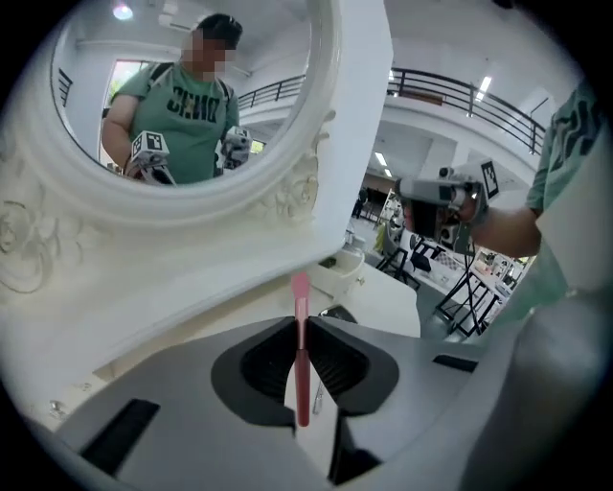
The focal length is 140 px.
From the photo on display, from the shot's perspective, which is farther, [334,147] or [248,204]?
[334,147]

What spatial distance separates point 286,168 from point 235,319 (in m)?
0.31

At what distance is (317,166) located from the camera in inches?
14.23

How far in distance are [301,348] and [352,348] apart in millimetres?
55

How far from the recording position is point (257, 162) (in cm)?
24.2

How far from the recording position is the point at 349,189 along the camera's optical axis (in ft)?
2.29

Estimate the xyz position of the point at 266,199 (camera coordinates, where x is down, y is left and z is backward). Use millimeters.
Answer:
(-95, 80, -290)

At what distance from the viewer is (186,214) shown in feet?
0.56

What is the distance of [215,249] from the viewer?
23.5 centimetres

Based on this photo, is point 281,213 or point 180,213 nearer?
point 180,213

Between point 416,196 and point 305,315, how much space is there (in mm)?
200

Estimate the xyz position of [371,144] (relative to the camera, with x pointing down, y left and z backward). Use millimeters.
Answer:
(-590, -386, -701)

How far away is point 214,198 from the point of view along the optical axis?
0.20m

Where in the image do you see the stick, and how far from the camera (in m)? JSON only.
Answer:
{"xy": [302, 356], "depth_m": 0.093}

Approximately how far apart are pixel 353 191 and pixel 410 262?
1.32 meters

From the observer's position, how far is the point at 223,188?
0.668 ft

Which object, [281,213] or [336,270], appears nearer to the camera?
[281,213]

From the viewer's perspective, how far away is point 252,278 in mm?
205
